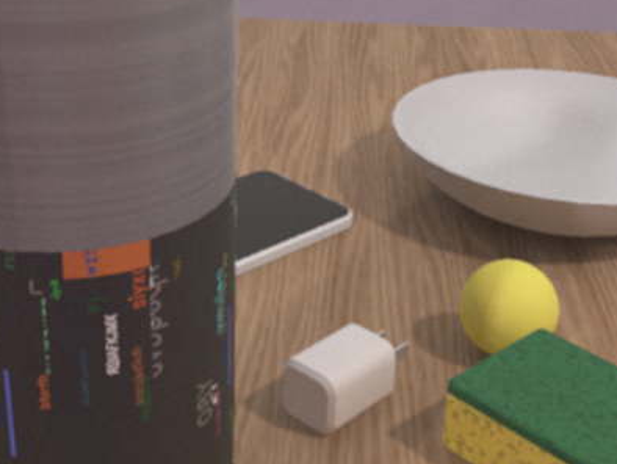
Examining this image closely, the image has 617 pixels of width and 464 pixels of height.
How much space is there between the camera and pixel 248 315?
0.527m

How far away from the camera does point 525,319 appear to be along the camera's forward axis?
480 millimetres

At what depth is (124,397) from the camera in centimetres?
28.1

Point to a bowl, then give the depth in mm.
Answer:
[569,149], 697 mm

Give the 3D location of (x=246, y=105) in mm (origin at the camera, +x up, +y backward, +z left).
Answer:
(86, -764, 42)

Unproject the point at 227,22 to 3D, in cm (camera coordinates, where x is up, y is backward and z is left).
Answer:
(5.0, -26.5, 1.9)

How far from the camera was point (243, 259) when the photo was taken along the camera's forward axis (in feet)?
1.831

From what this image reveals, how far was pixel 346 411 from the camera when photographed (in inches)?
17.68

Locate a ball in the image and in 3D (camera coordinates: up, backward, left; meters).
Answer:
(506, 304), at (-0.031, -0.480, -0.083)

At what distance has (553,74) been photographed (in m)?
0.713

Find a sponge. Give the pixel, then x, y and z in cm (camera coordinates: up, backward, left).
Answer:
[595, 445], at (-7.5, -40.2, -10.0)

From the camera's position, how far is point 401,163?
27.04 inches

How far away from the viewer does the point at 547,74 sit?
71.4 cm
